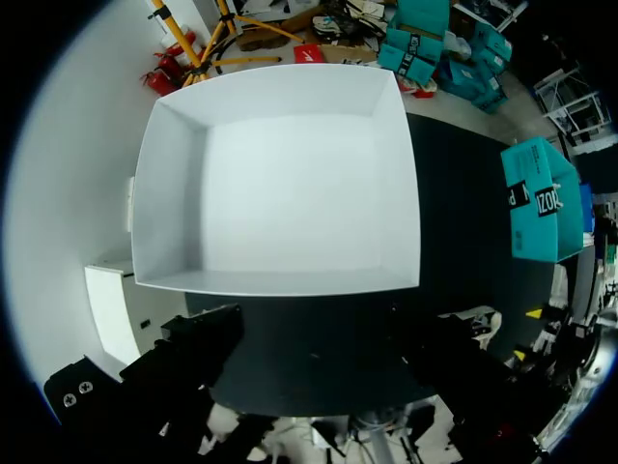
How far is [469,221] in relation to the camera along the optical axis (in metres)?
0.35

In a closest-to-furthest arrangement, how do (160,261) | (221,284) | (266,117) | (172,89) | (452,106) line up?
(221,284), (160,261), (266,117), (172,89), (452,106)

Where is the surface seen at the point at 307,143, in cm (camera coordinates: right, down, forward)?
(-1.2, -17.0, 34.2)

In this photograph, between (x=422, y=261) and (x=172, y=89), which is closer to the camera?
(x=422, y=261)

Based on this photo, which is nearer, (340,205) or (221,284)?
(221,284)

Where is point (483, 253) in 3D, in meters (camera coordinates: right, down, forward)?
(0.385, 0.037, 0.347)

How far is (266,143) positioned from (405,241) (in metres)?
0.29

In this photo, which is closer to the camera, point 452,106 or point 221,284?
point 221,284

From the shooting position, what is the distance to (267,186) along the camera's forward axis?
13.50 inches

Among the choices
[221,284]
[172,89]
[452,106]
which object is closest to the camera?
[221,284]

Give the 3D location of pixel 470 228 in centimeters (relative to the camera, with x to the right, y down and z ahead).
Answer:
(33.7, -1.9, 34.6)

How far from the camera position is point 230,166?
342 millimetres

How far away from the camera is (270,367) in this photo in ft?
1.14

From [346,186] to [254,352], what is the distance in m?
0.36

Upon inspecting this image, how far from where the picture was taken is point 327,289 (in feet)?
0.73

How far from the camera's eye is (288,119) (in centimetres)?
34.1

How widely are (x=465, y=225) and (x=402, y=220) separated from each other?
22.9 centimetres

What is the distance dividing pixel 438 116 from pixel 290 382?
1.68 metres

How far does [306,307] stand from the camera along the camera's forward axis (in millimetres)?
346

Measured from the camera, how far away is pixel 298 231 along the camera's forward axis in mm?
344

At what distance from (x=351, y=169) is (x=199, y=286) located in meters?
0.30

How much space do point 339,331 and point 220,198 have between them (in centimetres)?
32.7

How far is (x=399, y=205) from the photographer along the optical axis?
0.25 meters
